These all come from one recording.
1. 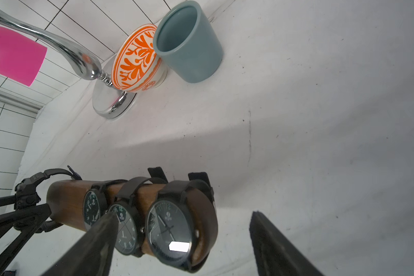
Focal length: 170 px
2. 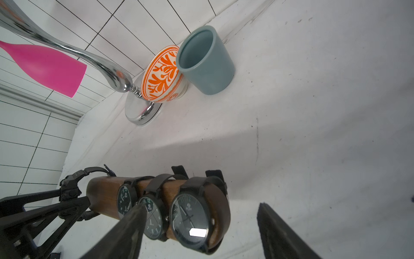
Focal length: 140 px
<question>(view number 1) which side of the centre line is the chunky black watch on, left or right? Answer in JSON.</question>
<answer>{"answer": "left"}</answer>
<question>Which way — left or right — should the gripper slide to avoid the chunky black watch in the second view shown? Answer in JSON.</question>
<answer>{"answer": "right"}</answer>
